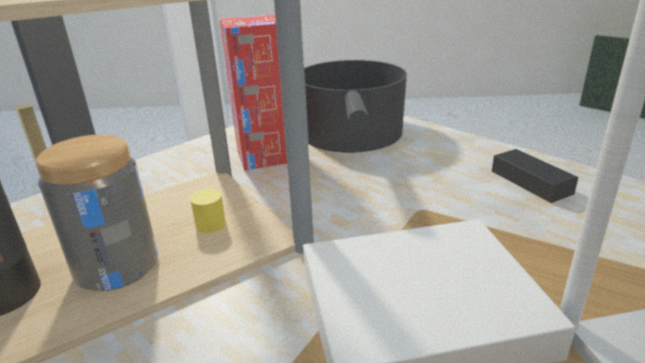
From the lens, the box @ [255, 90] is about 0.596 meters away.
The cylinder @ [208, 210] is farther from the camera than the spot at pixel [78, 161] by 0.113 meters.
Comparing how far the jar @ [97, 211] and the spot at pixel [466, 352] are from the camera, the nearer is the spot at pixel [466, 352].
From where the picture was taken, the spot at pixel [162, 222] is about 0.520 meters away.
The estimated distance from the box @ [255, 90] to the spot at pixel [78, 161] is 0.268 meters.
